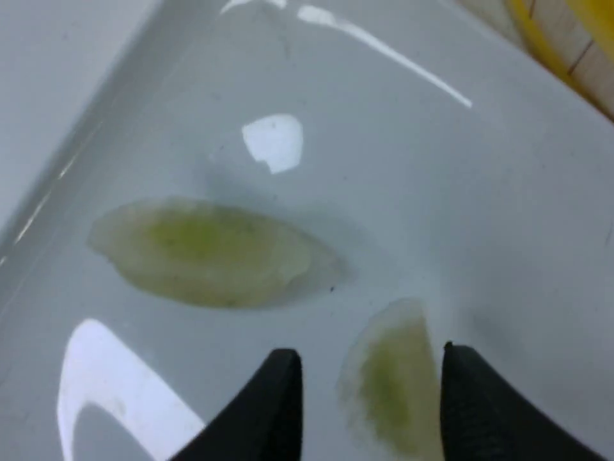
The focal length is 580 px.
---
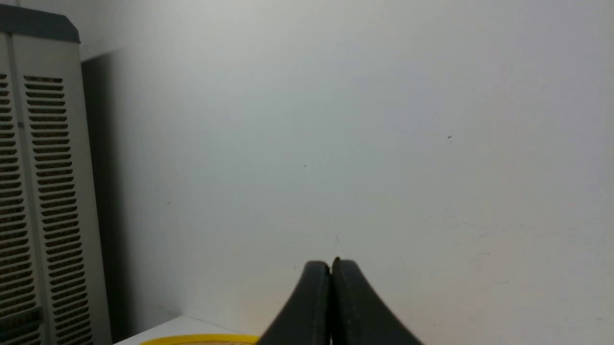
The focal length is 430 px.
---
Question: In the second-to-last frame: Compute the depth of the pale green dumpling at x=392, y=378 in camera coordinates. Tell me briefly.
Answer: The pale green dumpling at x=392, y=378 sits about 0.189 m away.

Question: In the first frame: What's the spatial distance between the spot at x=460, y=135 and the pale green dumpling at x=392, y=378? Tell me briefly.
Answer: Straight line: 0.082 m.

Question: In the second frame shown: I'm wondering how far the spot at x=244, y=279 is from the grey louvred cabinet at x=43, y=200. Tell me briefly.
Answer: 0.356 m

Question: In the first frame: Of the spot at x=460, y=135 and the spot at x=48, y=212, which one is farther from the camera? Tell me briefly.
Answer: The farther one is the spot at x=48, y=212.

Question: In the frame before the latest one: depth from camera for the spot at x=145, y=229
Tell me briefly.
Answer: Somewhere near 0.212 m.

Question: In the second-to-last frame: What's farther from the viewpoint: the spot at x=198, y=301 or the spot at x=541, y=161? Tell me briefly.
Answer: The farther one is the spot at x=198, y=301.

